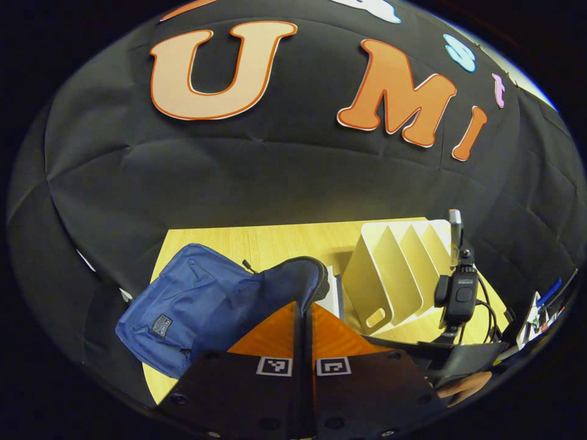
| depth at the surface at x=444, y=144 | 0.47m |
| 3D distance between the surface at x=299, y=242 and the surface at x=147, y=253 | 0.55m |
| estimated depth of the surface at x=394, y=331 | 0.35m |
| the surface at x=153, y=222/the surface at x=210, y=151 farther from lens | the surface at x=153, y=222 |
| depth to the surface at x=301, y=254 | 0.57m |
